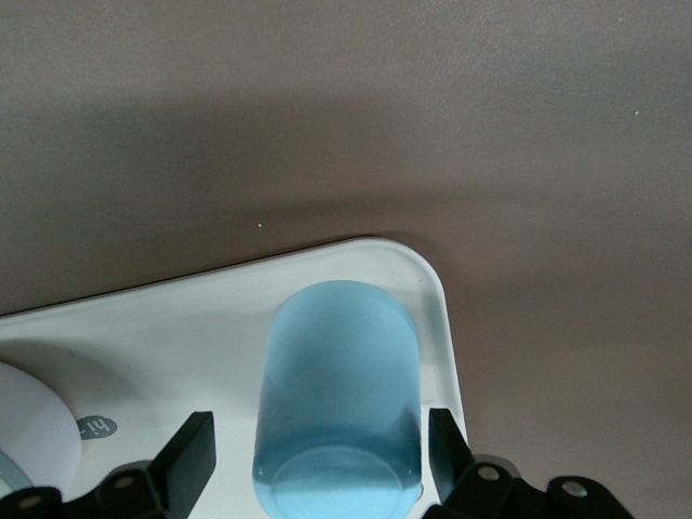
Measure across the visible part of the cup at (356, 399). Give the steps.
Real size ≈ 5.9 cm
Edges: (260, 399), (420, 399)
Size in pixels = 420 − 260 = 160 px
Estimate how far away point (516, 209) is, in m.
0.19
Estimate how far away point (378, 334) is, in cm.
17.1
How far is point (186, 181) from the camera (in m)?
0.18
